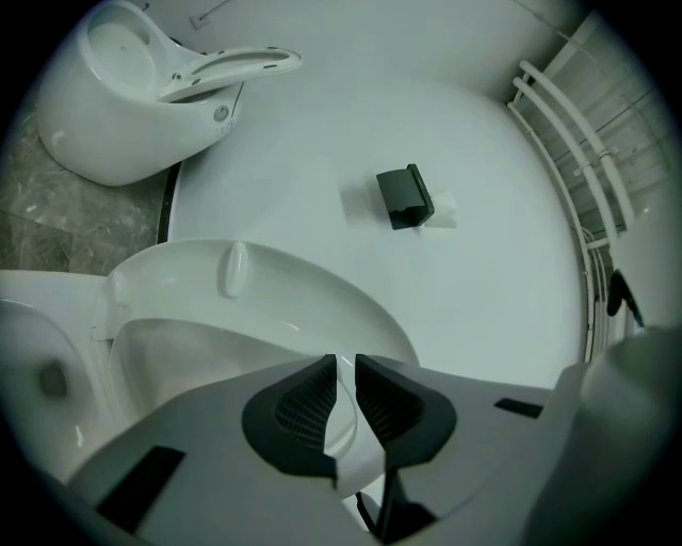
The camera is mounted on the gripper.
So which is further, the spot at pixel x=439, y=219 or the spot at pixel x=369, y=129? Answer in JSON.

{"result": "spot at pixel x=369, y=129"}

Give me the direct distance from the spot at pixel x=439, y=219 to the spot at pixel x=411, y=263. Report lengths in cm. Answer in JSON.

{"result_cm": 16.5}

From the viewpoint of this shot, is the spot at pixel x=213, y=183 under 22 cm away? Answer in JSON.

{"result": false}

Distance from the spot at pixel x=323, y=213 to the spot at pixel x=240, y=176 in cm? Answer in JSON.

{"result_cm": 40.1}

What's the z-distance of the spot at pixel x=411, y=263 from the camera in cm? Answer in JSON.

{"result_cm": 49.2}

What depth would a depth sensor at the camera report for the spot at pixel x=240, y=176 in cm? Answer in JSON.

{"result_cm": 52.4}

Guess how far the spot at pixel x=337, y=150 is from the lens. Report lengths in cm. Answer in JSON.

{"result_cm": 53.8}

